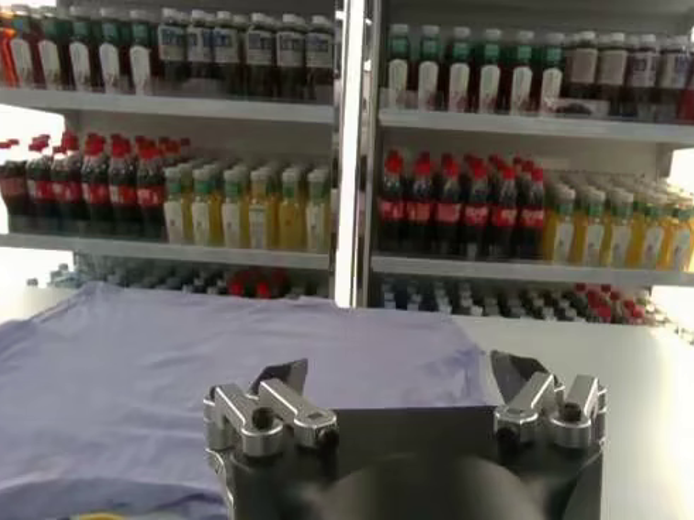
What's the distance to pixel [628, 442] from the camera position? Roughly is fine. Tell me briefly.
From where the picture was taken, pixel [628, 442] is about 0.39 metres away.
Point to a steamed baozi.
I can't find the steamed baozi in this picture.
